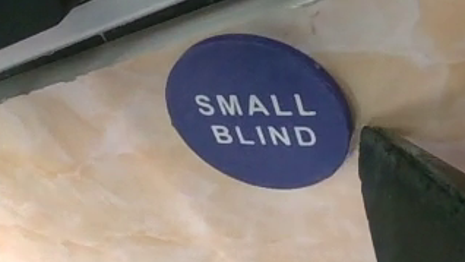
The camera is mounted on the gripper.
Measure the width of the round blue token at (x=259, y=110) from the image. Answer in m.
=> It measures about 0.047 m.
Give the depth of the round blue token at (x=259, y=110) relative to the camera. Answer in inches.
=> About 6.1 in.
